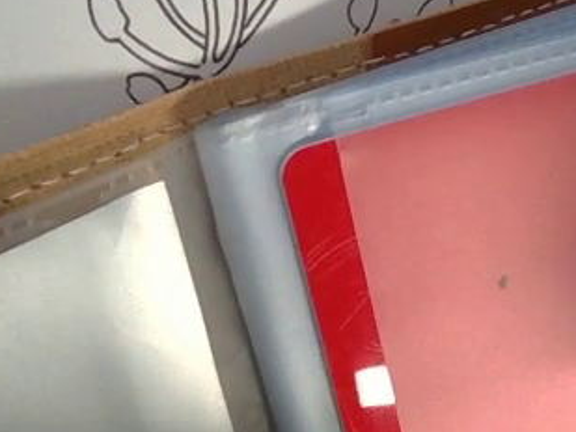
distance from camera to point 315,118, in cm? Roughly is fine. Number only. 8
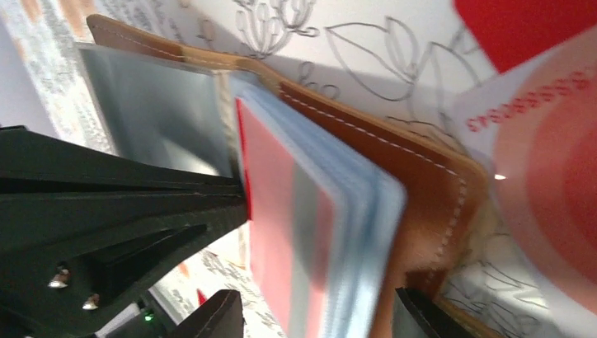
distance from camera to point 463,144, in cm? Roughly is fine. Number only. 7
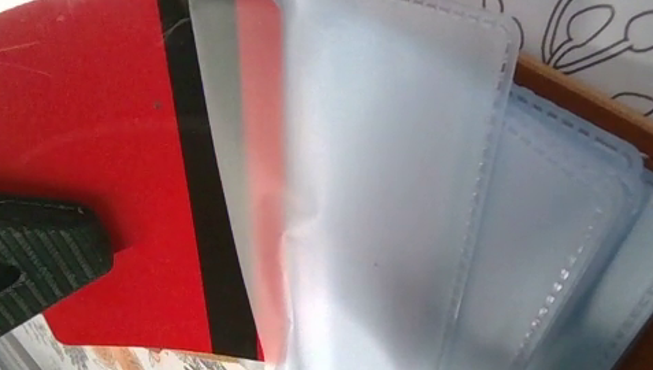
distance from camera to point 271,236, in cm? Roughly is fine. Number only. 11
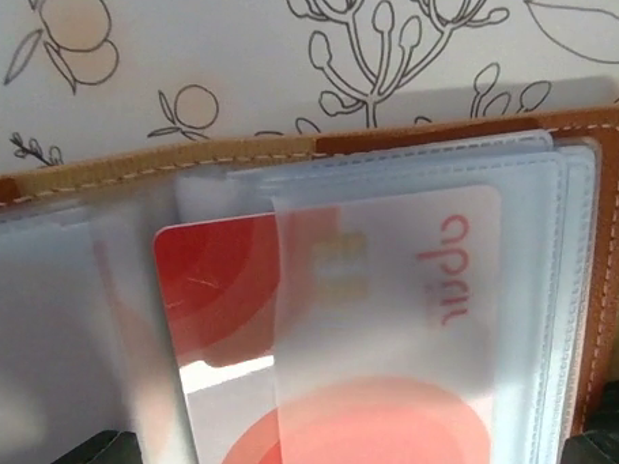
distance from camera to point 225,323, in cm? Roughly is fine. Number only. 9
